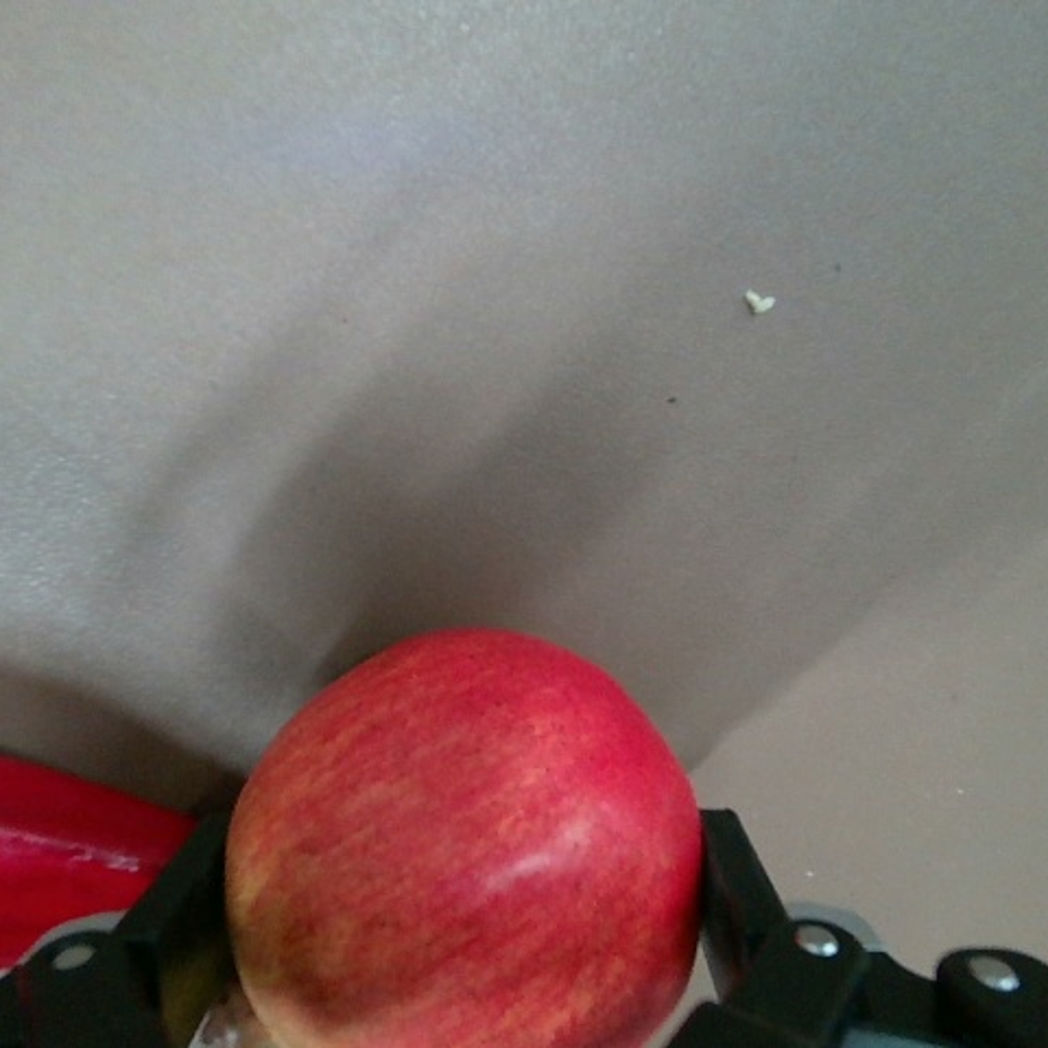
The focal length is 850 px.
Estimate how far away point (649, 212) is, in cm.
14.7
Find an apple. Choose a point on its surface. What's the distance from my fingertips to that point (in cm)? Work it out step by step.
Where the fingertips would meet: pixel (471, 835), depth ≈ 16.4 cm
Apple: pixel (466, 839), depth ≈ 11.6 cm
Forward = object depth - fingertip depth = 11.6 - 16.4 = -4.8 cm
Right of the fingertips ≈ 0.2 cm
Down from the fingertips ≈ -1.7 cm
Total distance = sqrt(forward^2 + right^2 + down^2) = sqrt((-4.8)^2 + 0.2^2 + (-1.7)^2) = 5.1 cm
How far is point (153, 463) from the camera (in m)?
0.149
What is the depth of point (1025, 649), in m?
0.188
